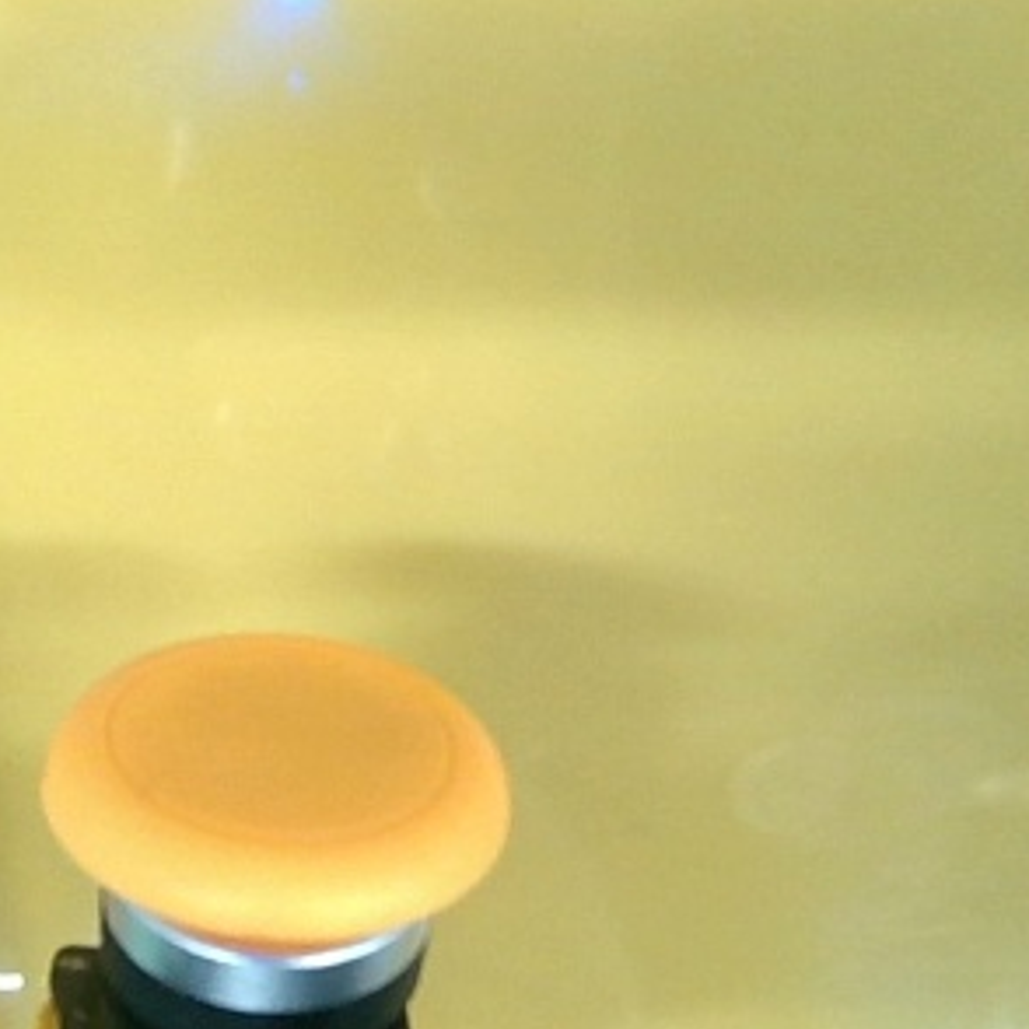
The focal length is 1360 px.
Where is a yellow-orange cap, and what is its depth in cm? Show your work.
Position in the image: (271, 789)
Edge pixels: (43, 792), (505, 792)
Size in pixels = 505 - 43 = 462 px
True size ~ 4.1 cm
Distance from the camera = focal length * true size / size in pixels = 1360 * 4.1 / 462 = 12.1 cm
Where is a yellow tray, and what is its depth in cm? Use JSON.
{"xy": [806, 306], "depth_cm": 15.2}
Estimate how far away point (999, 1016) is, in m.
0.21
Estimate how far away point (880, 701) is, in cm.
17.8
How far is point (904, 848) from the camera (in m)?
0.19
